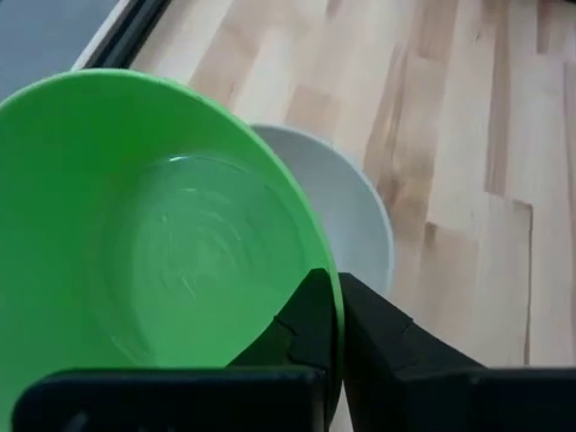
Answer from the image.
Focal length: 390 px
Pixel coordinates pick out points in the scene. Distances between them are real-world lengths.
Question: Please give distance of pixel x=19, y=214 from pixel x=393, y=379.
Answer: about 12.6 centimetres

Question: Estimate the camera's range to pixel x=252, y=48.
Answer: about 36.5 centimetres

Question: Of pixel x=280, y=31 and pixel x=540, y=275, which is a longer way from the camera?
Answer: pixel x=280, y=31

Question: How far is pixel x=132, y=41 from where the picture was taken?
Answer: about 34.6 centimetres

